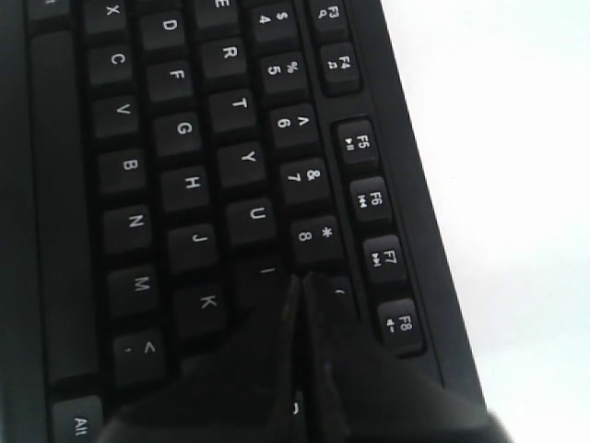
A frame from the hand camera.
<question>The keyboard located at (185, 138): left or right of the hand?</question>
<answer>Left, as far as I can tell.</answer>
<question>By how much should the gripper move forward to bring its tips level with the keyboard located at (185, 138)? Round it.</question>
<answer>5cm.</answer>
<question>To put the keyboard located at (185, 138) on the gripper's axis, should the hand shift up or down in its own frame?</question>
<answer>It's up in the gripper's frame.</answer>
